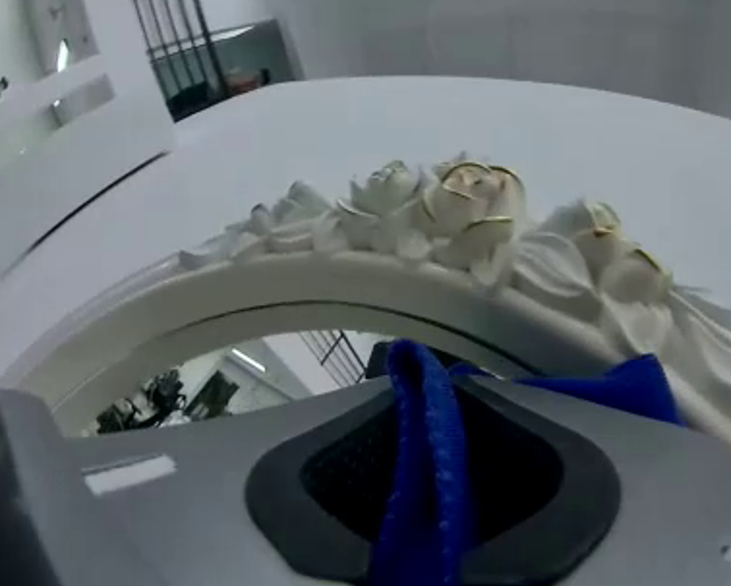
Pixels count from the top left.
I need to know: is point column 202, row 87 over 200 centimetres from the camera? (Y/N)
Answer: Y
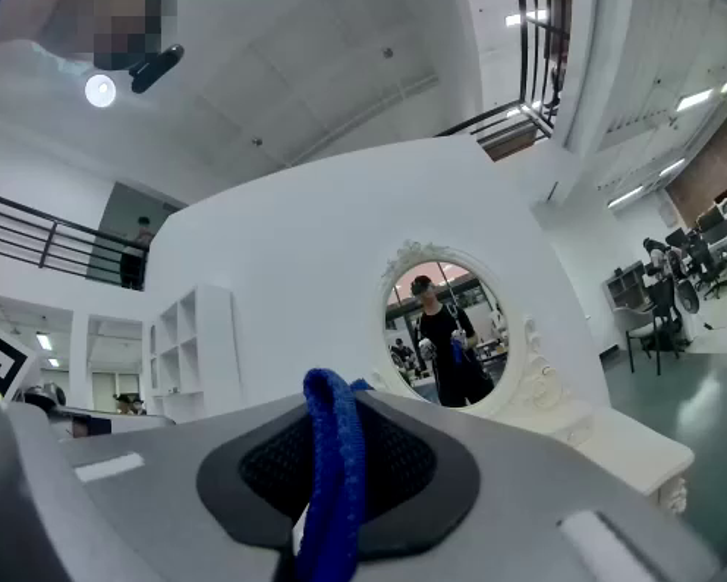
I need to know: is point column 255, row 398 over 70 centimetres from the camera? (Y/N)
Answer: Y
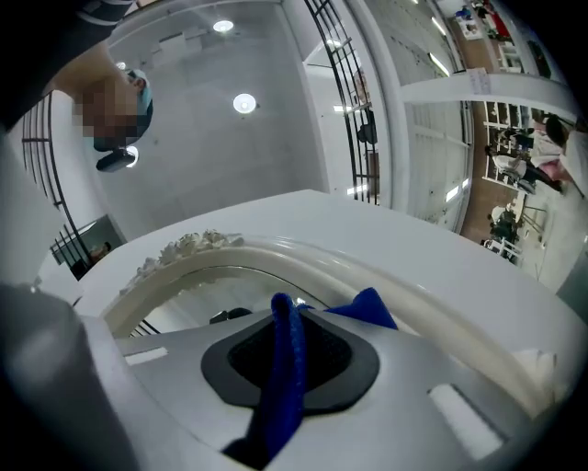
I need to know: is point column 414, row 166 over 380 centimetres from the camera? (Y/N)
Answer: N
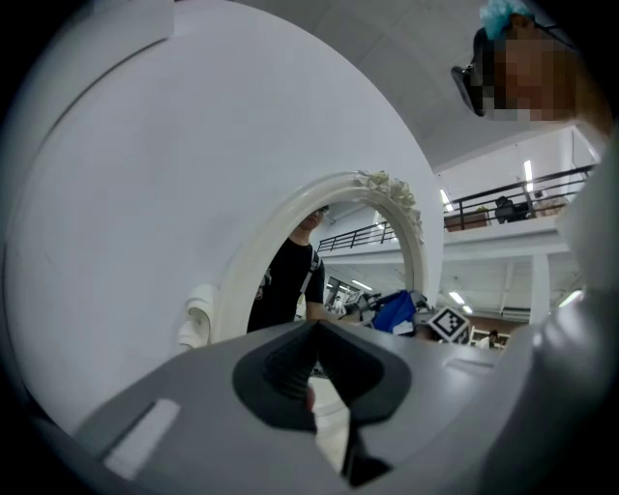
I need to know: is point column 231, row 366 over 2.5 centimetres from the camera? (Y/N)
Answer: Y
